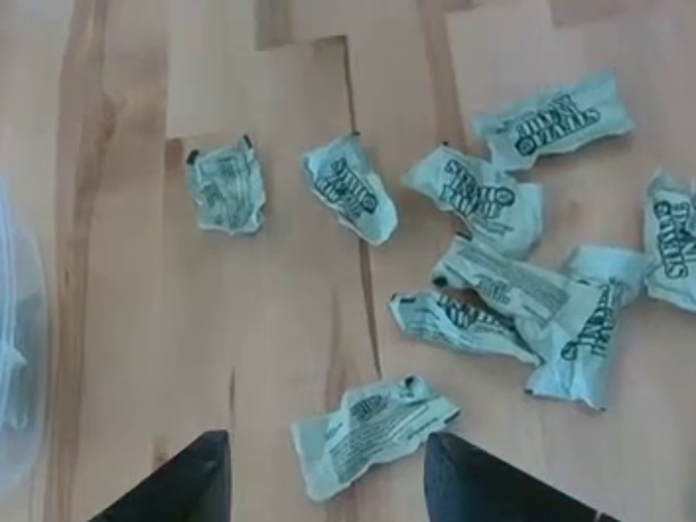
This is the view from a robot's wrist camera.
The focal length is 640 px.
(1) In this photo, is the green packet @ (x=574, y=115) on the left or the right side of the gripper?
Solution: right
(2) Considering only up and down in the image, which one takes the gripper toward the green packet?
Solution: up
